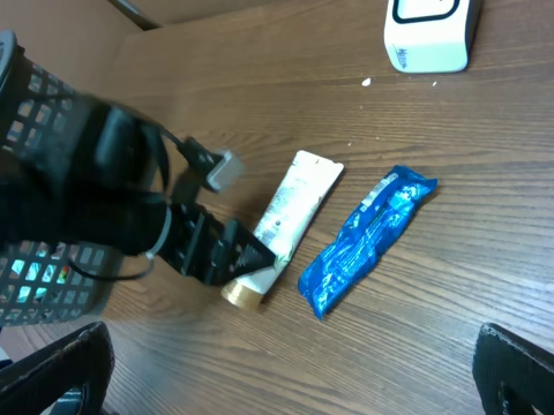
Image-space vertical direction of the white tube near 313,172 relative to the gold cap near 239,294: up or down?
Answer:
Up.
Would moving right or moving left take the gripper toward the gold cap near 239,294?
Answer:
Left.
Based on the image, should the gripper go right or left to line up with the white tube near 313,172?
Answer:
Right.
